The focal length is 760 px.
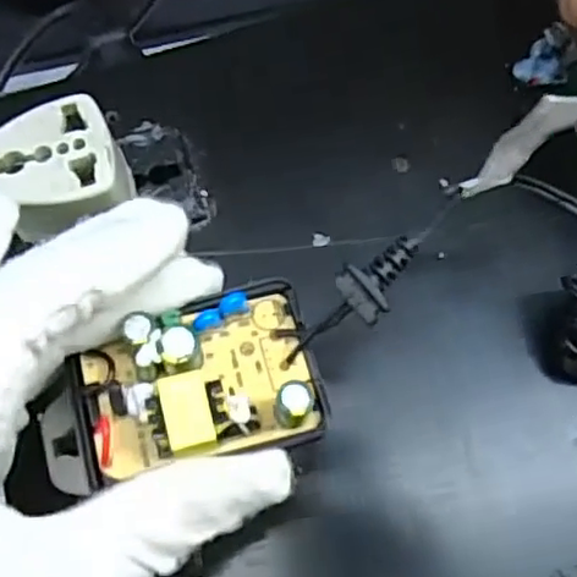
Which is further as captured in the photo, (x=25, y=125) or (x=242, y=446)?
(x=25, y=125)

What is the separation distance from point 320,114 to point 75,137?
0.20 m

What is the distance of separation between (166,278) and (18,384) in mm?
47

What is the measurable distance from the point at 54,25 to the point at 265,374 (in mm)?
214

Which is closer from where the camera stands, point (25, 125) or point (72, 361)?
point (72, 361)

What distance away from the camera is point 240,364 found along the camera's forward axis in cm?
18.3

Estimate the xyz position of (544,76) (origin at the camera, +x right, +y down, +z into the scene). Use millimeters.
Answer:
(90, -75, 265)

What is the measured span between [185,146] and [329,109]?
0.16 metres

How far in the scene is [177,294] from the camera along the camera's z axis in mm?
182

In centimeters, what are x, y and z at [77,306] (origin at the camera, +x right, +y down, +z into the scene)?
(-4.1, 0.3, 14.9)

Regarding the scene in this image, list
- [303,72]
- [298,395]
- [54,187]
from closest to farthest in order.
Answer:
[298,395], [54,187], [303,72]

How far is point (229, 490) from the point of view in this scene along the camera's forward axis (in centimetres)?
16.8

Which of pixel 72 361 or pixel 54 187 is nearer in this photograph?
pixel 72 361

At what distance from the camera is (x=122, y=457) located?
6.80 inches

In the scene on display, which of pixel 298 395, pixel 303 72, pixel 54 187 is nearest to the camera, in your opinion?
pixel 298 395

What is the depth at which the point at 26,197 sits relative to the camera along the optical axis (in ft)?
0.71

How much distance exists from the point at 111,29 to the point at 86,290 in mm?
186

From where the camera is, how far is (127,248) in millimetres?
156

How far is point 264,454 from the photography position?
0.17 metres

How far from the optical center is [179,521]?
0.17 meters

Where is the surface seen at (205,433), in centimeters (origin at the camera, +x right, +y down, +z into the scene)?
(-1.8, 3.1, 16.4)

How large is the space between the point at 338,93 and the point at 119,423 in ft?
0.91

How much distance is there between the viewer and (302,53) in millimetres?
398
